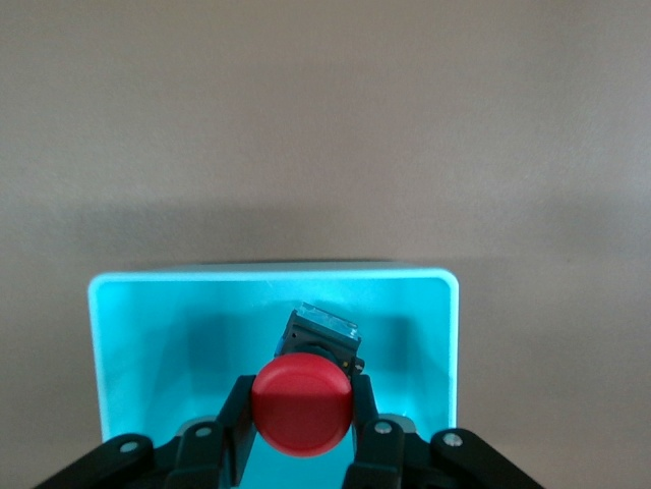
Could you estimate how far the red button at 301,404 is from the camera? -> approximately 145 mm
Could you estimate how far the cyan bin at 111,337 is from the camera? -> approximately 161 mm
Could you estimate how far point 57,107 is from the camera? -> approximately 219 mm
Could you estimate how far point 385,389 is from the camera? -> approximately 237 mm
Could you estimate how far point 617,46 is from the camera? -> approximately 205 mm
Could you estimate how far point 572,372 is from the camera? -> approximately 230 mm
